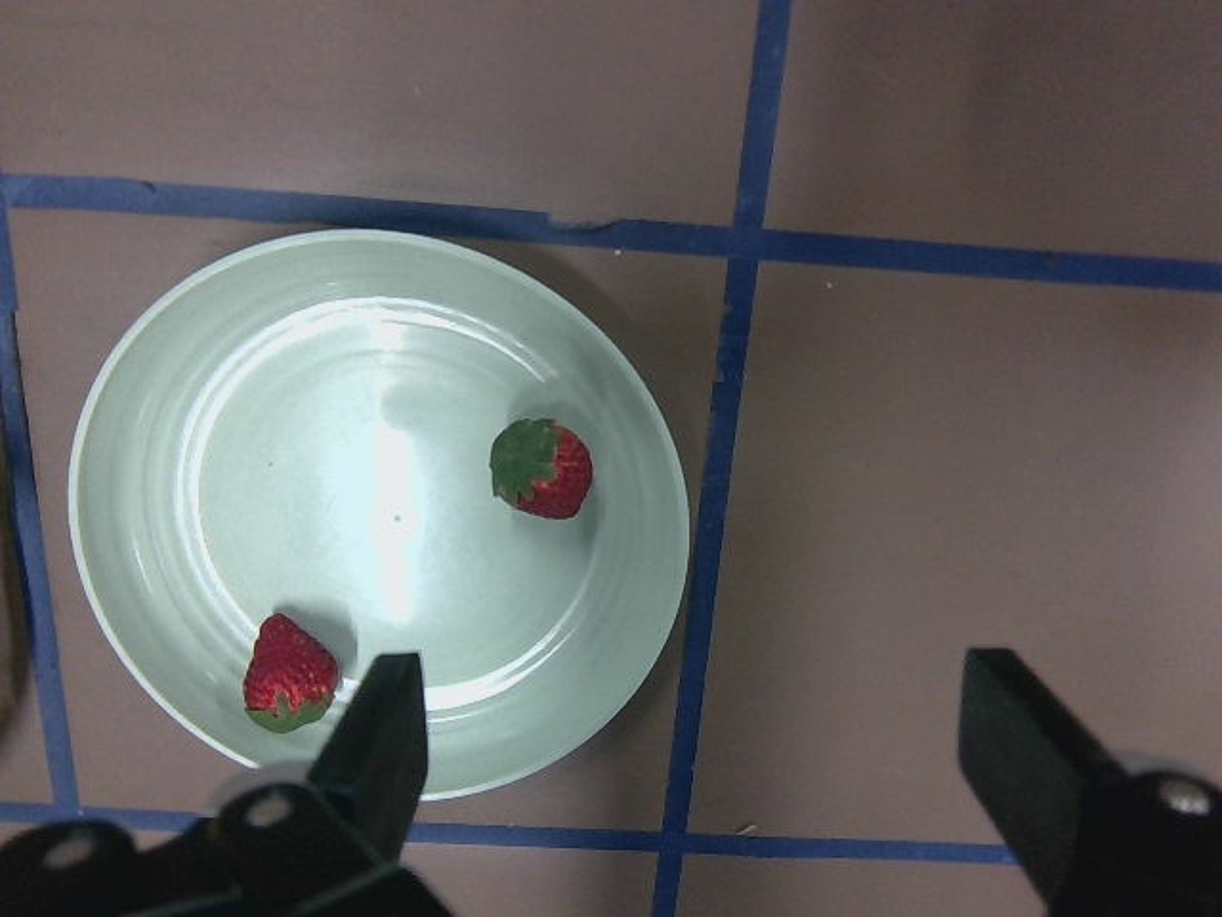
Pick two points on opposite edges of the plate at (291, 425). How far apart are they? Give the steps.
Real size ≈ 19.7 cm
Endpoints: (74, 453), (686, 565)
Size in pixels = √((686 − 74)² + (565 − 453)²) = 622 px
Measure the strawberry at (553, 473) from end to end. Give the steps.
Real size ≈ 3.3 cm
Endpoints: (493, 443), (587, 490)
Size in pixels = √((587 − 493)² + (490 − 443)²) = 105 px
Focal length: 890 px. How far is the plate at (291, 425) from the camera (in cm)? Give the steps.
Distance = focal length × real size ÷ size in pixels = 890 × 19.7 ÷ 622 = 28.2 cm
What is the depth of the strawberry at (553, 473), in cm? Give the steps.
Distance = focal length × real size ÷ size in pixels = 890 × 3.3 ÷ 105 = 28.0 cm
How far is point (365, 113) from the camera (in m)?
0.272
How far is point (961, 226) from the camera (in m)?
0.287
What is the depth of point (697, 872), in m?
0.366
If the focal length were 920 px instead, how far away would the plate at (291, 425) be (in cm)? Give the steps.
Distance = focal length × real size ÷ size in pixels = 920 × 19.7 ÷ 622 = 29.1 cm
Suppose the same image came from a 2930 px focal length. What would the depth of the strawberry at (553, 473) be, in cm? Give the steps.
Distance = focal length × real size ÷ size in pixels = 2930 × 3.3 ÷ 105 = 92.1 cm
